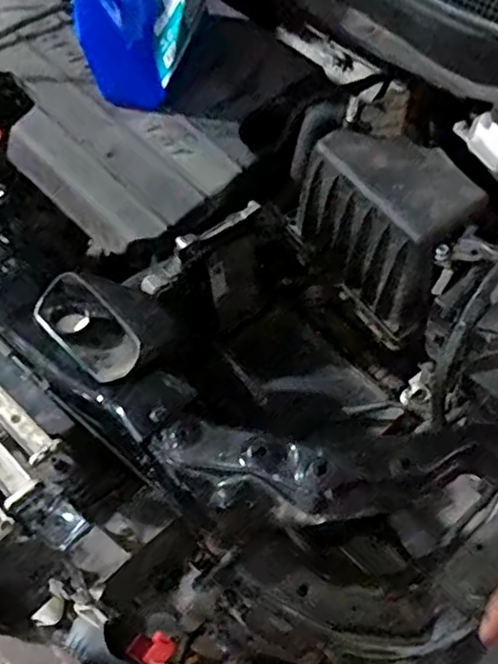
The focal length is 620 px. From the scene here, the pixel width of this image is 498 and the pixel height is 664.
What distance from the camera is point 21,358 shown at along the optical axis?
741mm

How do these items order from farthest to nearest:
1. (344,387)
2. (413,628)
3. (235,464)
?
(344,387), (413,628), (235,464)

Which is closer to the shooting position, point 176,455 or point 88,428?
point 176,455

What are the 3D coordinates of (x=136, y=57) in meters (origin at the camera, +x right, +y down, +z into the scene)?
(-0.141, -0.342, 0.866)

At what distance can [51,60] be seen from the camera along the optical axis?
101.8cm

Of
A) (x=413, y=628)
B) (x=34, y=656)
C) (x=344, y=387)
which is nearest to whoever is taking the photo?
(x=413, y=628)

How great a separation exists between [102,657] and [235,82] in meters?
1.120

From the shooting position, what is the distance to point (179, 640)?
130.3 cm

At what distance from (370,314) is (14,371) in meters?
0.443

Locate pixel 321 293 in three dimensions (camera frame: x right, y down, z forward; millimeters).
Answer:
(104, -48, 892)

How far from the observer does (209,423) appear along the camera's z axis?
630 mm

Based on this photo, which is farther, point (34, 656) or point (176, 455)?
point (34, 656)

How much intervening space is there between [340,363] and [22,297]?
0.420 m

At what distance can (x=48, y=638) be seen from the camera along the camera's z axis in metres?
1.296

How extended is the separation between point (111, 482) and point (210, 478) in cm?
16.4

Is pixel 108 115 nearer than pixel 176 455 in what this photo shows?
No

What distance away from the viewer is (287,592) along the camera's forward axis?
74.5 centimetres

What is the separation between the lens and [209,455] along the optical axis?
606 millimetres

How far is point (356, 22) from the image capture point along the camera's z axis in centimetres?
90.0

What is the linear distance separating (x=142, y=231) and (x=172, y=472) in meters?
0.370

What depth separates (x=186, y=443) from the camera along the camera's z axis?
62.3 centimetres

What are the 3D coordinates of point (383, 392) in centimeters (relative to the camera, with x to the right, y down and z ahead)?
(18.8, 8.8, 85.6)

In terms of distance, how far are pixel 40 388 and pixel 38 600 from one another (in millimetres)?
805
